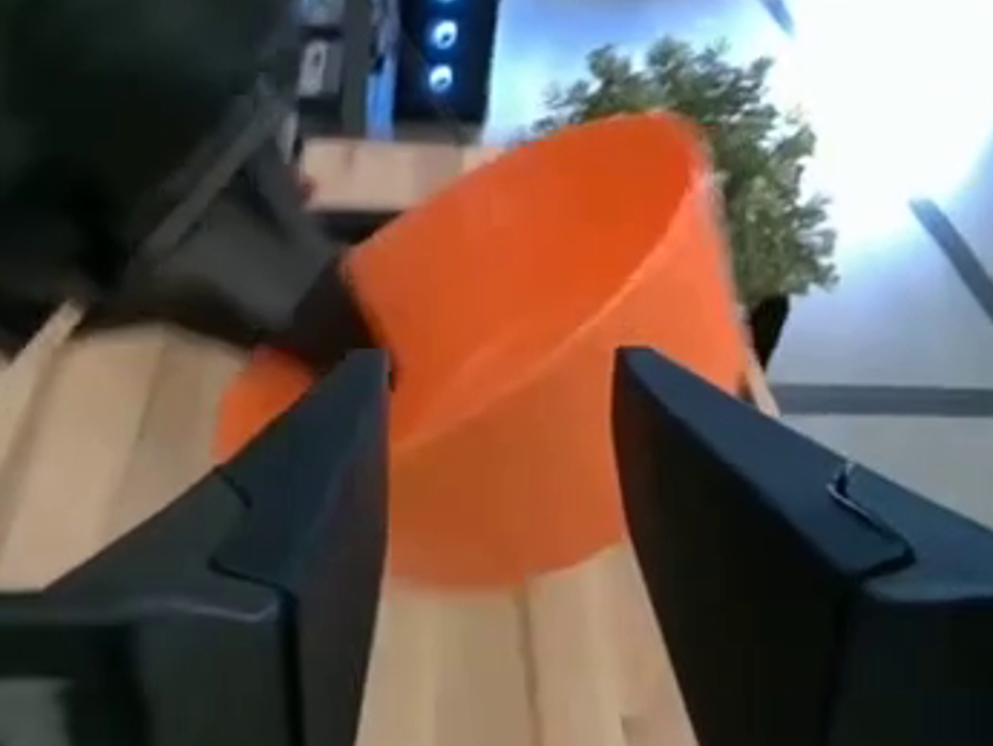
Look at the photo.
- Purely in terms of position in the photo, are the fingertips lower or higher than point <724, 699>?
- higher
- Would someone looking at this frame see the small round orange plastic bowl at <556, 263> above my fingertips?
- yes
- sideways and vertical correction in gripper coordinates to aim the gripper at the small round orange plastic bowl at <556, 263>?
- 2.2 centimetres to the right, 3.6 centimetres down
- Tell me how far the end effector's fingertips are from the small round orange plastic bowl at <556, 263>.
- 14.0 centimetres
